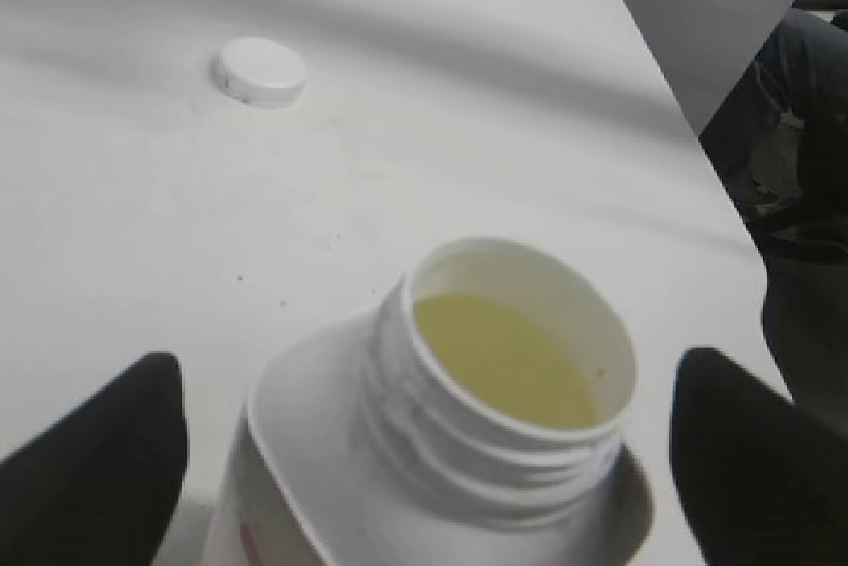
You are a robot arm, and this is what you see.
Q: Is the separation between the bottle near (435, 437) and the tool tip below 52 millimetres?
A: yes
